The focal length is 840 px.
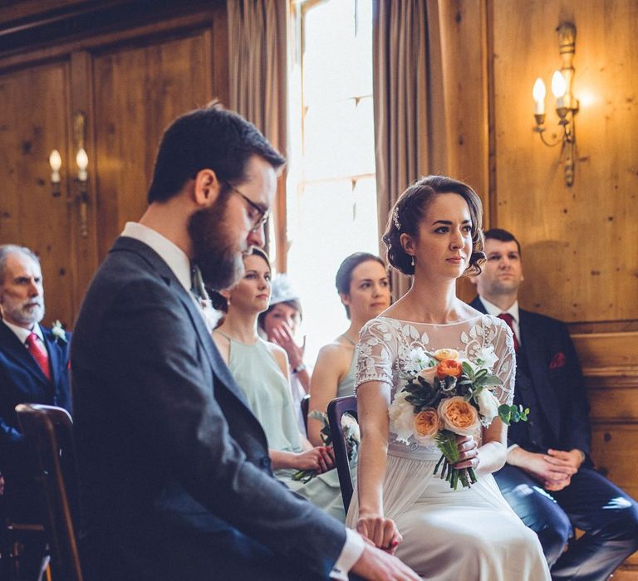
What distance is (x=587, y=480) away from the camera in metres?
4.14

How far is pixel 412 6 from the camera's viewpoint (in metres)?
5.45

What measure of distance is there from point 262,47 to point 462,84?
1600mm

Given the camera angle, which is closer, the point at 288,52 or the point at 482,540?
the point at 482,540

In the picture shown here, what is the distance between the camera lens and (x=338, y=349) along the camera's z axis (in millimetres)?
4156

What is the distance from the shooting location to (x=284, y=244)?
607 cm

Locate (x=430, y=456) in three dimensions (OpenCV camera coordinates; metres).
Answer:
(0.37, 0.55, 2.80)

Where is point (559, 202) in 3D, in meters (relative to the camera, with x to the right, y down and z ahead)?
(1.42, -0.52, 4.98)

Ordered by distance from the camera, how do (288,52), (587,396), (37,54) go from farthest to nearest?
(37,54) > (288,52) > (587,396)

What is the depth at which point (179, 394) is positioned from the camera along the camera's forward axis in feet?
5.22

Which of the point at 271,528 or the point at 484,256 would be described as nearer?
the point at 271,528

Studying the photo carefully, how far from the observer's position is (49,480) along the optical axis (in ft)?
6.04

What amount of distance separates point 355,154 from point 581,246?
1.90 meters

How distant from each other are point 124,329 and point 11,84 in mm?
6545

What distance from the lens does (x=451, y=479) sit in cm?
257

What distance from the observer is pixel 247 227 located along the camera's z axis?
1.88 metres

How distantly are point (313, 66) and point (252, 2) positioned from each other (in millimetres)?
633

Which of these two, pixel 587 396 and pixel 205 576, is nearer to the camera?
pixel 205 576

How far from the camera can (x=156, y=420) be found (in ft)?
5.18

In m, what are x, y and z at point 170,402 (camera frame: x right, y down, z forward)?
(-0.28, 0.21, 1.58)

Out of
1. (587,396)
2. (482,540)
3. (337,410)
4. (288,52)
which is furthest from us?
(288,52)

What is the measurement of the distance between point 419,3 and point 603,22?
1.16 m

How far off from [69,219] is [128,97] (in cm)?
114
